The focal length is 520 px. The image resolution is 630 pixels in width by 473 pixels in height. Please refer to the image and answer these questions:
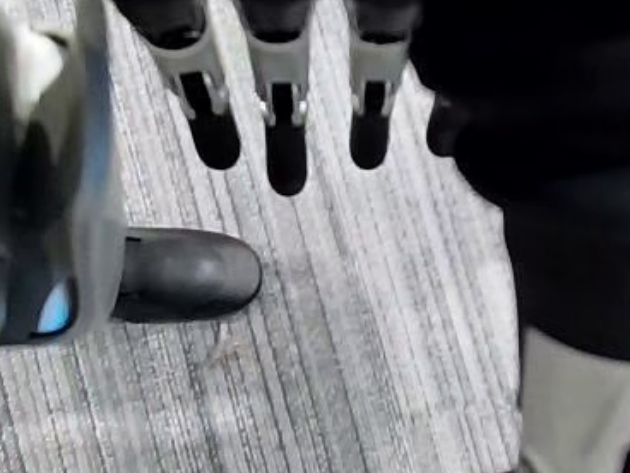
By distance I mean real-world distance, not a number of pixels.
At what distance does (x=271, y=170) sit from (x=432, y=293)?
29.9 centimetres

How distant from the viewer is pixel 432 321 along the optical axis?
44.0 cm

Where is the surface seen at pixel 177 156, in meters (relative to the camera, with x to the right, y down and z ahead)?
(-0.110, -0.063, 0.425)

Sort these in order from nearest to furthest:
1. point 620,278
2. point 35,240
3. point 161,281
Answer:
point 620,278, point 35,240, point 161,281

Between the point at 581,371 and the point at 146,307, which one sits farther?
the point at 146,307

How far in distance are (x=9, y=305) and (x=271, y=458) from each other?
337 millimetres

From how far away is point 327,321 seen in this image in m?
0.424

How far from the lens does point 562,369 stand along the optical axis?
60 millimetres

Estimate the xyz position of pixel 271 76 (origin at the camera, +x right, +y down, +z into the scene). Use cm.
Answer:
(-1.2, -4.4, 14.8)

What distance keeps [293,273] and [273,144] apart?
10.34 inches

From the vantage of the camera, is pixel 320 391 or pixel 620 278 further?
pixel 320 391

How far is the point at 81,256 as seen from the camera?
104 millimetres

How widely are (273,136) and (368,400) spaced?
11.97 inches

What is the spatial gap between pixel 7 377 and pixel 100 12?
1.190 ft

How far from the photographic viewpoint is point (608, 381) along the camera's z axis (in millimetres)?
57

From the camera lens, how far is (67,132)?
9.6 cm

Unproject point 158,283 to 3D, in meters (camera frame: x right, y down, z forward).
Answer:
(-0.112, 0.034, 0.374)

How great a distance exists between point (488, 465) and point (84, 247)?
1.365ft

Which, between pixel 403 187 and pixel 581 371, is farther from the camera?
pixel 403 187

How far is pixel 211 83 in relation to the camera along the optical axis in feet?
0.498

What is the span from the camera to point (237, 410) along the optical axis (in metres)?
0.396

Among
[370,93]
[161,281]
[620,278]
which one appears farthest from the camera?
[161,281]

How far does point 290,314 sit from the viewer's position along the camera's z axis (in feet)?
1.377
